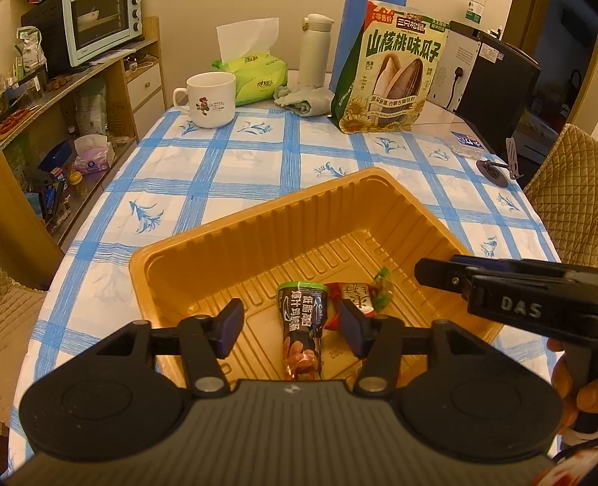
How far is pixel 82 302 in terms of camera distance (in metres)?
0.22

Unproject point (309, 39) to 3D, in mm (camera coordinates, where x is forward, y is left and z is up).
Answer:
(520, -41, 448)

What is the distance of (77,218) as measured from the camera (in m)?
0.68

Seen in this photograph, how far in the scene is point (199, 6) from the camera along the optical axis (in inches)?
31.74

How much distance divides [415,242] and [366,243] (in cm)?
5.8

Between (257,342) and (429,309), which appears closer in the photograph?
(257,342)

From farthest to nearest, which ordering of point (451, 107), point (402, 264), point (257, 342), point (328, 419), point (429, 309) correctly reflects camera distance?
point (451, 107) → point (402, 264) → point (429, 309) → point (257, 342) → point (328, 419)

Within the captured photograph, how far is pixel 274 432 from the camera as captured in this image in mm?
45

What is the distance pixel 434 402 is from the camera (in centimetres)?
4.9

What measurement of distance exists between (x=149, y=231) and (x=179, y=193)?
6.7 centimetres

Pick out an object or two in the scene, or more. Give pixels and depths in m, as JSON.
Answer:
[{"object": "dark snack tube", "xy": [303, 329], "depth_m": 0.214}]

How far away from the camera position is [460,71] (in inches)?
27.77

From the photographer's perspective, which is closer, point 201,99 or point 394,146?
point 201,99

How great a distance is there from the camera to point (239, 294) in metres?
0.25

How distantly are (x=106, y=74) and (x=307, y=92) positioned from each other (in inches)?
31.59

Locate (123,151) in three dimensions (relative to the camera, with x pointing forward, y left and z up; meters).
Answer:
(0.885, 0.638, 0.324)

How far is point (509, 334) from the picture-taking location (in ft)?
0.80

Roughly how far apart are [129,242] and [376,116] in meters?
0.44
